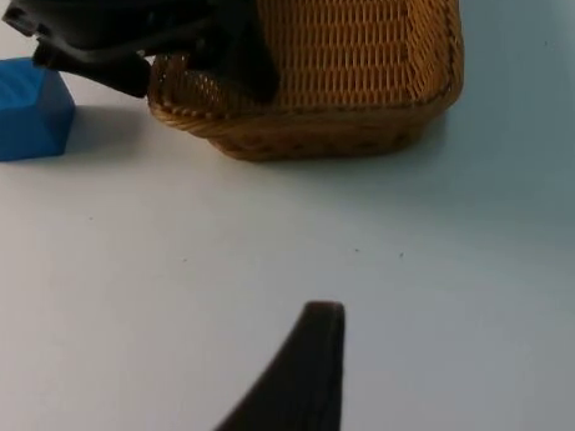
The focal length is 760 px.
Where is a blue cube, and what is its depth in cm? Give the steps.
Location: (21, 109)
Edges: (26, 58), (26, 159)
Apparent span = 159 - 58 = 101 px
Physical span: about 7.0 cm
Depth = focal length * physical span / apparent span = 760 * 7.0 / 101 = 52.7 cm
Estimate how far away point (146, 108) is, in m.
0.562
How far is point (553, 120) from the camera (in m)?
0.526
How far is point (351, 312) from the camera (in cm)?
43.9
